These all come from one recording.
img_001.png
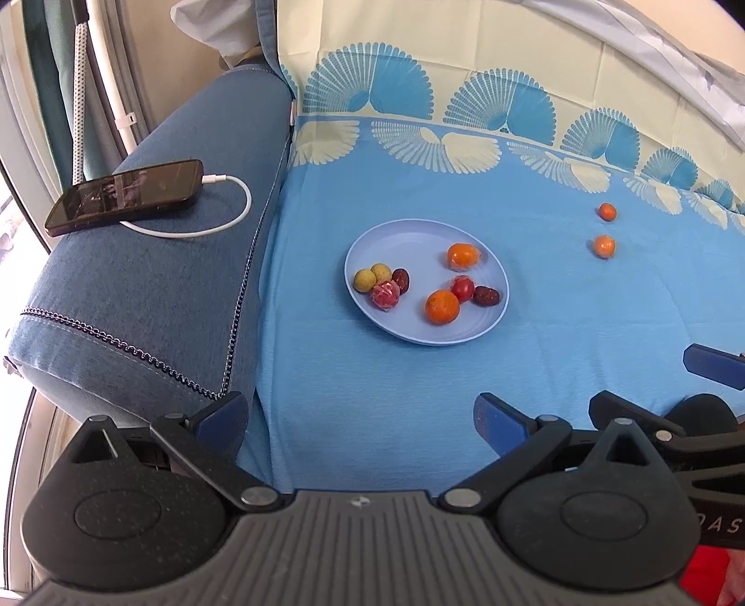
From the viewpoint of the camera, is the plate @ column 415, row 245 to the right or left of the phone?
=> right
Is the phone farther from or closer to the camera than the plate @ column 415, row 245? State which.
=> closer
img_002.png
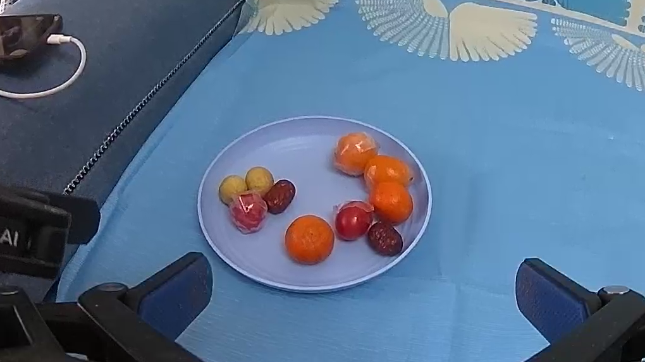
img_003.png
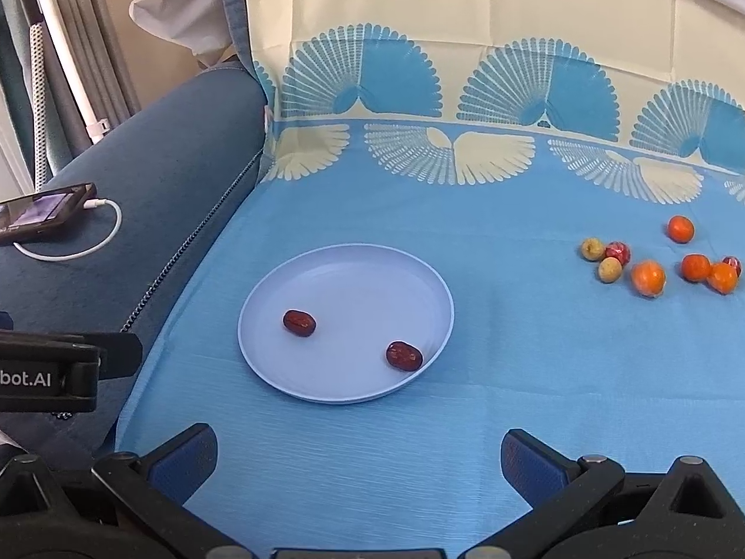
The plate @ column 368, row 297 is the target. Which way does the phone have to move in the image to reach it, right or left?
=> right
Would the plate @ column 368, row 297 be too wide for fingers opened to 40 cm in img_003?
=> no
